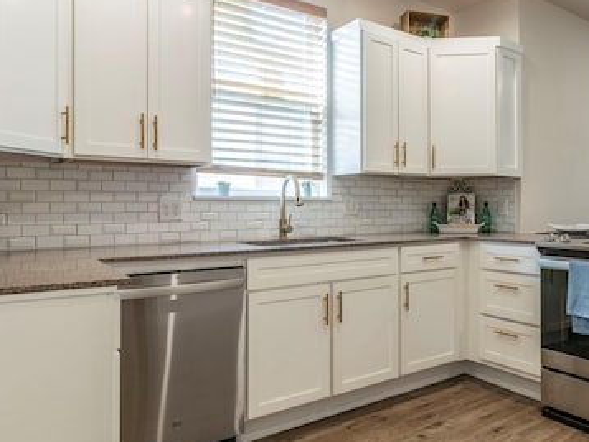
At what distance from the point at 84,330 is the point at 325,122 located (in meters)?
2.25

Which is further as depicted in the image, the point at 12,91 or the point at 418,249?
the point at 418,249

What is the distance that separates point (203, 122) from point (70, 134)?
0.60 metres

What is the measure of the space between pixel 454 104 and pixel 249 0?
1.51 metres

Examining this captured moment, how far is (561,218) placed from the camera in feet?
12.2

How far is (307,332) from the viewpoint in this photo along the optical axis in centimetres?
258

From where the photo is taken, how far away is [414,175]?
342cm

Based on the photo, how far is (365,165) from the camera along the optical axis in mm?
3132

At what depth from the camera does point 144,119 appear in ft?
8.13

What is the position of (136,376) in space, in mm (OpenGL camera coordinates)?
(-622, -628, -2151)

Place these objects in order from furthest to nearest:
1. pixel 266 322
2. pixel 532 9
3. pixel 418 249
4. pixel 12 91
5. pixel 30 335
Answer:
pixel 532 9 > pixel 418 249 > pixel 266 322 > pixel 12 91 > pixel 30 335

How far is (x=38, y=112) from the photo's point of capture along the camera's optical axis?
2191 millimetres

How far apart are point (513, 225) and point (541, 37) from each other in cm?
147

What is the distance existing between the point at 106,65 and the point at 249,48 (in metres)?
0.96

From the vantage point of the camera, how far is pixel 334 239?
3.21 metres

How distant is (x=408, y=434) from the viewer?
247 cm

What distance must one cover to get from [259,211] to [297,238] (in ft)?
0.97

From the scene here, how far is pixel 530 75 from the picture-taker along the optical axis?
3513 mm

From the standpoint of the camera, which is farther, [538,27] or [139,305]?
[538,27]

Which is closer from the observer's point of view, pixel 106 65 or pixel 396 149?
pixel 106 65

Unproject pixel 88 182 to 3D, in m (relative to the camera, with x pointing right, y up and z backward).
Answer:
(-1.00, 0.20, -2.66)

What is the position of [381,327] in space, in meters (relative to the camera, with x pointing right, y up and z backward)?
(0.51, -0.61, -2.83)

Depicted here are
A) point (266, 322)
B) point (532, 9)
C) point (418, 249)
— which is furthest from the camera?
point (532, 9)
